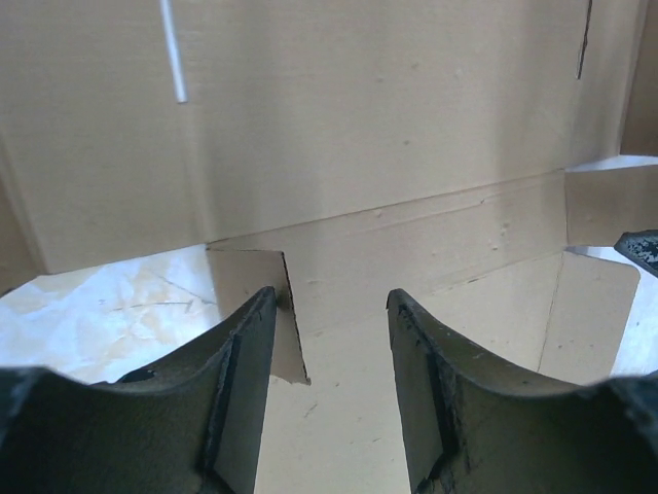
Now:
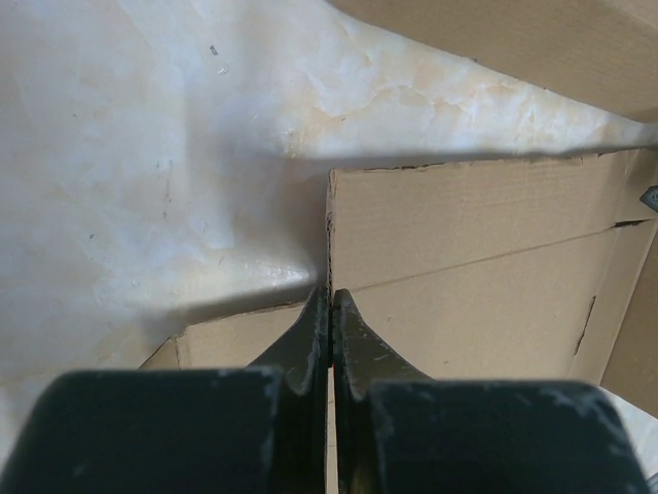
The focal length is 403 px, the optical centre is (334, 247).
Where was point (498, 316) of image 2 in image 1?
out of view
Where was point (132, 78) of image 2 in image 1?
out of view
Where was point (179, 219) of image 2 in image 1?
out of view
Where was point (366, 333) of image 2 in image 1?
on the gripper
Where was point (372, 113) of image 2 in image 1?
out of view
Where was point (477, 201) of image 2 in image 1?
out of view
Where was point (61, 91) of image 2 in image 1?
out of view
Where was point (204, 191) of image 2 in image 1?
out of view
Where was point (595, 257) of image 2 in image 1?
out of view
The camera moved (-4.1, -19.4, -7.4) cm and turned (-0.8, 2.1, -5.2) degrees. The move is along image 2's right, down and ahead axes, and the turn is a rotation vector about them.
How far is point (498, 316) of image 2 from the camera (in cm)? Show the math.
Match in image 1: out of view, so can't triangulate
Depth ≈ 26.6 cm
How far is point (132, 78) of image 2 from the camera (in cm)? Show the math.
Match in image 1: out of view, so can't triangulate
Depth ≈ 13.0 cm
